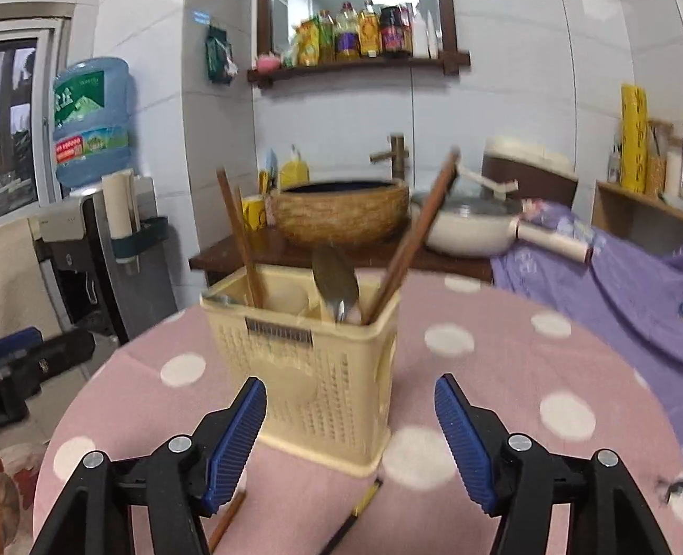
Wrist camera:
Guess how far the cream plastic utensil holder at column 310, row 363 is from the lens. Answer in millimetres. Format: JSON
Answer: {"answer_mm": 204}
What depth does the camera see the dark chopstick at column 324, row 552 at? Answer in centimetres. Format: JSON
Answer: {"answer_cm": 17.3}
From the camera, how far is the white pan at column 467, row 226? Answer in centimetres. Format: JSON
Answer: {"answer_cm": 64.5}
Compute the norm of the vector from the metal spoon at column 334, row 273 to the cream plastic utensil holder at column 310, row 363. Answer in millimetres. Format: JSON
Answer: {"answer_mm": 64}
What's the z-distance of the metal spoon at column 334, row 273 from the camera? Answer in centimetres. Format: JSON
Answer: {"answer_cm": 22.4}
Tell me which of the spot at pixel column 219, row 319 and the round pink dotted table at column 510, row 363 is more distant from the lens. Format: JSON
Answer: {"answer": "round pink dotted table at column 510, row 363"}
